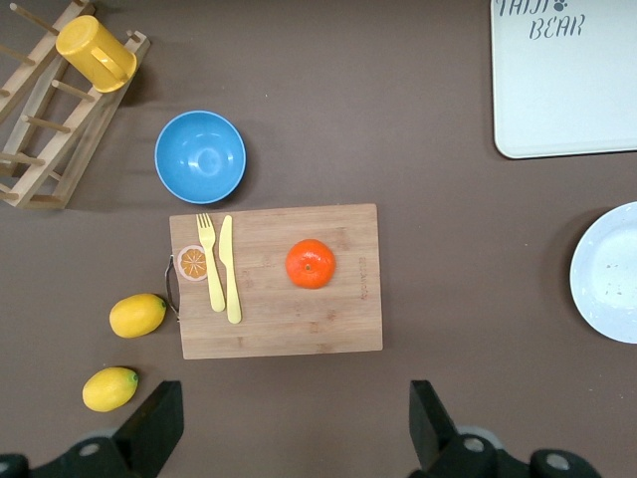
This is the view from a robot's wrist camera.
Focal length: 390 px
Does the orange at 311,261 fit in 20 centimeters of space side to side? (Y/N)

Y

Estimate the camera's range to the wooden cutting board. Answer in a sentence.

I'd say 62.1 centimeters.

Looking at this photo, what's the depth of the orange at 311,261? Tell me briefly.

Around 55.9 centimeters.

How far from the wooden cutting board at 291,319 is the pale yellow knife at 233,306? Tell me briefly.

9.5 centimeters or so.

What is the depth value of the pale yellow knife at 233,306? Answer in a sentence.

The camera is 61.9 centimeters from the pale yellow knife at 233,306.

